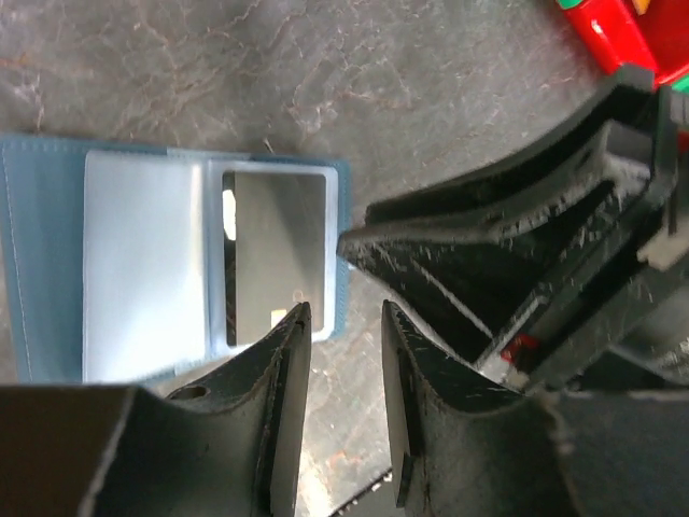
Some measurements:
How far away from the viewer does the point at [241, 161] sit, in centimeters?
The camera is 20.9 cm from the point at [241, 161].

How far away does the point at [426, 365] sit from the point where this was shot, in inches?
It's roughly 3.5 in from the lens.

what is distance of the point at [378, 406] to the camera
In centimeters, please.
Roughly 28.9 cm from the viewpoint.

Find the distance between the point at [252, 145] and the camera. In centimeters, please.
Depth: 21.0 cm.

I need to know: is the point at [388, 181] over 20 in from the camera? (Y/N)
N

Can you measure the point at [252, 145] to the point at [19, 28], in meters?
Best guess: 0.096 m.

